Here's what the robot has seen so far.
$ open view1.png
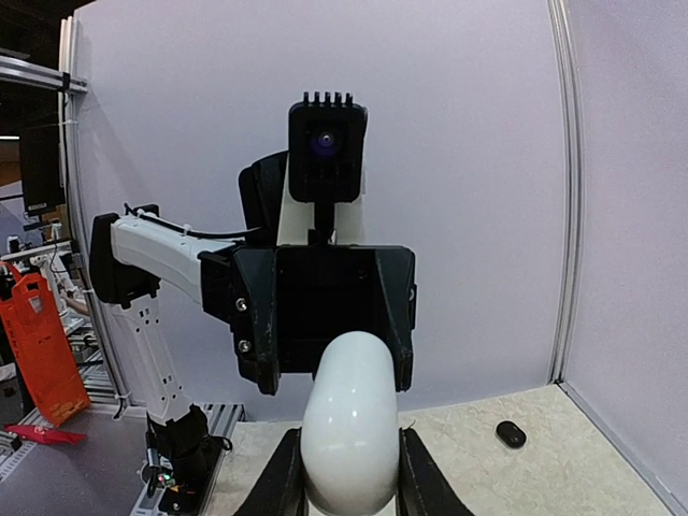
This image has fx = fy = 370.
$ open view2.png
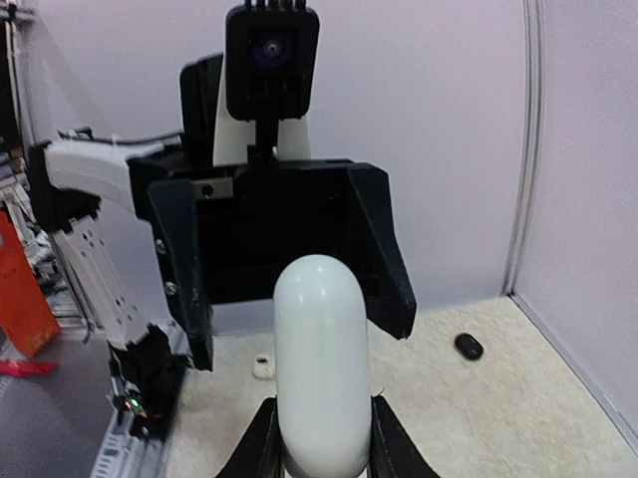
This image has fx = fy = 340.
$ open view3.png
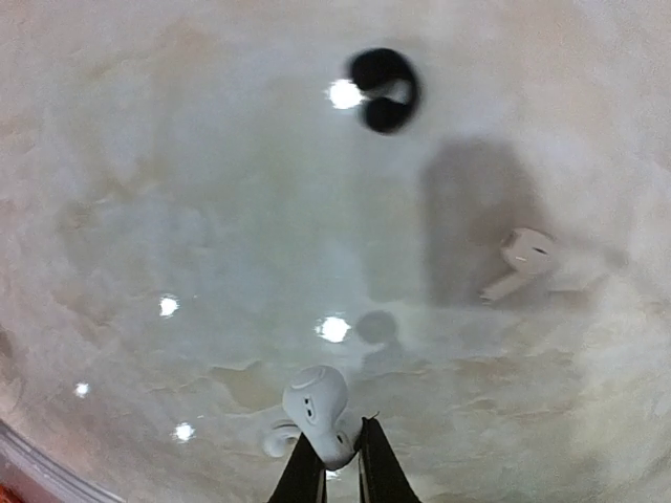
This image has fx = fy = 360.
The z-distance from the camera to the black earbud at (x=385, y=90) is 10.8cm.
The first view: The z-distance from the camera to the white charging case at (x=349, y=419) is 7.6cm.
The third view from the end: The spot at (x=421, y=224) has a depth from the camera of 66.5cm.
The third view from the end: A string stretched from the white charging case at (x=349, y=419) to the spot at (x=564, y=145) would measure 76.1cm.
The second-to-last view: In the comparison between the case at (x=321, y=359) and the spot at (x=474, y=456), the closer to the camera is the case at (x=321, y=359).
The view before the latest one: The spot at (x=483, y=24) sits 50.5cm from the camera.
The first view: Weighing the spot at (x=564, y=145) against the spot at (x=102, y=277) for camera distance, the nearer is the spot at (x=102, y=277).
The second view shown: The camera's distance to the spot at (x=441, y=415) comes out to 45.6cm.
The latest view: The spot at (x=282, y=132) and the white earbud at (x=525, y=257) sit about 9.4cm from each other.
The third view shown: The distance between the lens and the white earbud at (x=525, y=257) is 10.8cm.
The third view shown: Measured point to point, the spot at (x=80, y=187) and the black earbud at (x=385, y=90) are 15.0cm apart.
